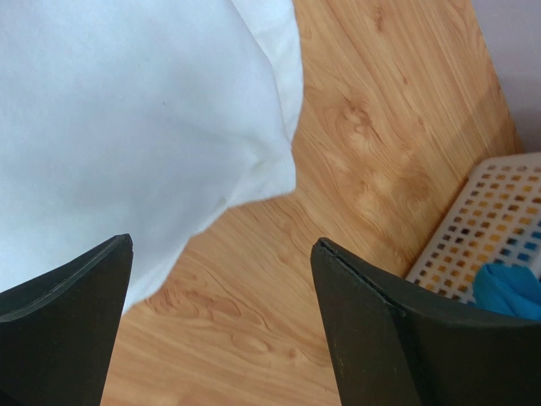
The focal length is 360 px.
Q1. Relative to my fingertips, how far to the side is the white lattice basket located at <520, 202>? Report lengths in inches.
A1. Approximately 10.1 in to the right.

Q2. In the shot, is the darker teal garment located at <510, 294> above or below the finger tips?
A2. In the shot, the darker teal garment located at <510, 294> is below the finger tips.

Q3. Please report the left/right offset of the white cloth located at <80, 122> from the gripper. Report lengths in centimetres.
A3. Close to 7.3 cm to the left.

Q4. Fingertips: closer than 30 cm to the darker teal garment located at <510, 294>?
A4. yes

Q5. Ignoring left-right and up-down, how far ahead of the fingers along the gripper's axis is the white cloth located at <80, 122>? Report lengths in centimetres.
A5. 7.0 cm from the fingertips.

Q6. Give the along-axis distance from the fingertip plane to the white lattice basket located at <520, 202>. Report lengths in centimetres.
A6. About 11.5 cm.

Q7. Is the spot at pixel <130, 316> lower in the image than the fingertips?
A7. Yes.

